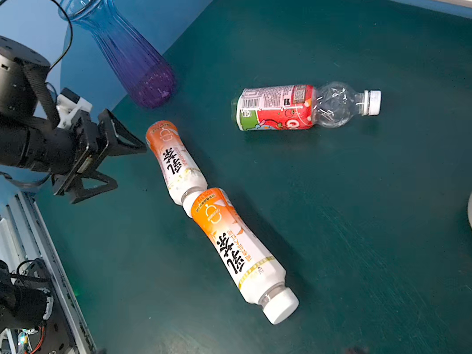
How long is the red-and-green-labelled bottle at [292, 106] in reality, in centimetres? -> Around 20.2 centimetres, longest side.
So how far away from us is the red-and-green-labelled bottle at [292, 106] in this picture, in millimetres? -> Roughly 431 millimetres.
